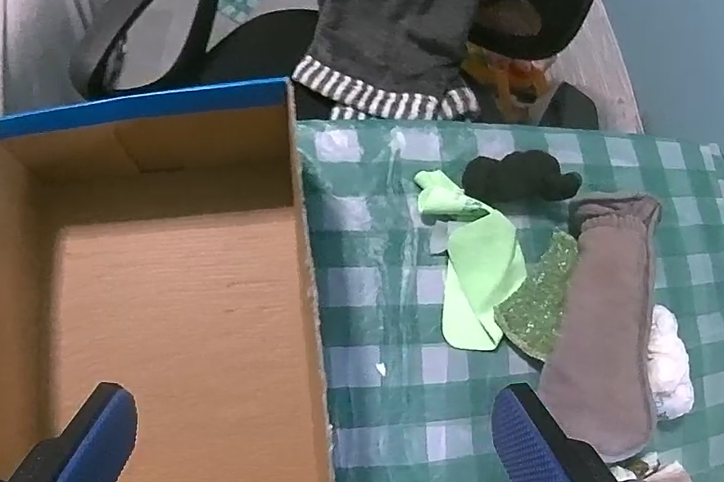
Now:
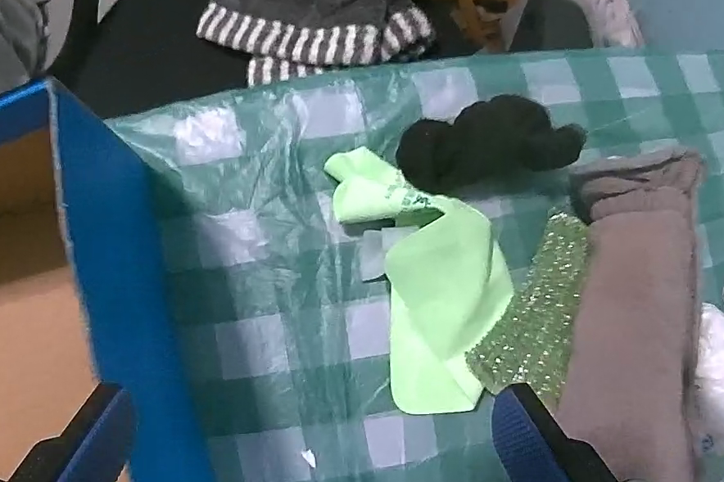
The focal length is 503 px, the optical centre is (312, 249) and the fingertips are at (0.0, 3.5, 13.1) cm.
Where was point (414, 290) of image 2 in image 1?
[464, 262]
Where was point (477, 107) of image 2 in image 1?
[515, 155]
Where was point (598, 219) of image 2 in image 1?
[585, 231]
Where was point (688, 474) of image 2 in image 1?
[645, 416]
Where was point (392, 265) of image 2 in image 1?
[452, 243]
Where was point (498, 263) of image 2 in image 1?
[518, 254]
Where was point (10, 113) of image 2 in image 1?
[243, 91]
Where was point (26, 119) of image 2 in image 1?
[256, 101]
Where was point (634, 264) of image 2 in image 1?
[608, 261]
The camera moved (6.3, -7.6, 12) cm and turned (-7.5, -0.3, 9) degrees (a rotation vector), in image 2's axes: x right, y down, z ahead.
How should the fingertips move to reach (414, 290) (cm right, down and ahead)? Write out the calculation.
In image 1: (464, 262)
Lens distortion: small
With the camera's turn undone = (464, 262) rotated by (7.5, 0.3, -9) degrees = (463, 172)
Shift in y = 172 − 290 = -118 px
Pixels from centre = 172 − 249 = -77 px
Depth = (focal length × move down − pixels from centre × move ahead) ÷ shift = (503 × (-7.6) − (-77) × 12) ÷ (-118) = (-3822.8 − (-924)) ÷ (-118) = -2898.8 ÷ (-118) = 24.6 cm
Right of the camera = (x − centre x) × depth ÷ focal length = (414 − 312) × 24.6 ÷ 503 = 5.0 cm
Down from the camera = (y − centre y) × depth ÷ focal length = (290 − 249) × 24.6 ÷ 503 = 2.0 cm
From the fingertips = (right, down, depth) − fingertips = (5.0, 2.0, 24.6) − (0.0, 3.5, 13.1) = (5.0, -1.5, 11.5) cm
Is that point where the fingertips would close? no
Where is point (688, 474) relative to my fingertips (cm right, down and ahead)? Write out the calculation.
In image 1: (645, 416)
Lens distortion: too large to triangulate
Depth by eye ≈ 19.1 cm
Right of the camera ≈ 20.0 cm
Down from the camera ≈ 11.9 cm
From the fingertips = (right, down, depth) − fingertips = (20.0, 11.9, 19.1) − (0.0, 3.5, 13.1) = (20.0, 8.4, 6.0) cm
Is that point where the fingertips would close? no
